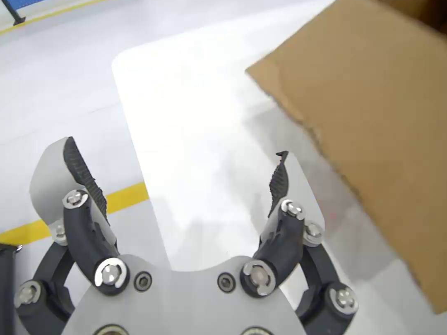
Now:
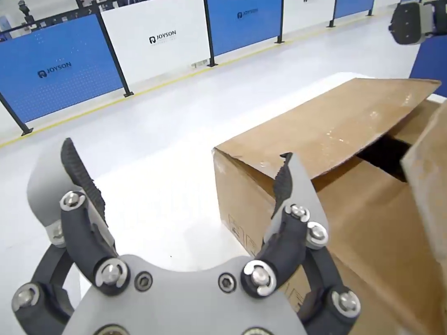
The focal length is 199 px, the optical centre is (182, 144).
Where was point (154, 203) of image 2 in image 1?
[206, 78]
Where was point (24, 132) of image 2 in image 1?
[16, 21]
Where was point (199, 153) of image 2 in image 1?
[255, 35]
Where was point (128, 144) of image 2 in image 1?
[137, 46]
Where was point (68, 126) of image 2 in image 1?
[65, 18]
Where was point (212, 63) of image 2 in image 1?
out of view
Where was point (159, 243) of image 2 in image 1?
[217, 114]
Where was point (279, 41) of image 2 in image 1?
out of view
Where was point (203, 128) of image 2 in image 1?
[224, 37]
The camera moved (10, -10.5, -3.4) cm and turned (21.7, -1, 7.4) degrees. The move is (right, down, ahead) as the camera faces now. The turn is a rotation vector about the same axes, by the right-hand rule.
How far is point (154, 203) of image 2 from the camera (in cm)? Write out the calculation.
Match in image 1: (206, 78)
Lens distortion: small
Without the rotation = (206, 78) rotated by (-21.7, 1, -7.4) degrees = (205, 153)
Parallax in x = 205 - 154 = 51 px
Pixels from centre = 205 - 182 = 23 px
Depth = (focal length · move right - pixels from centre · move ahead) / parallax = (199 · 10 - 23 · (-3.4)) / 51 = (1990 - (-78.2)) / 51 = 2068.2 / 51 = 40.6 cm
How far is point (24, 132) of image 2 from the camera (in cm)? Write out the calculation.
Match in image 1: (16, 21)
Lens distortion: too large to triangulate
Estimated depth ≈ 247.7 cm
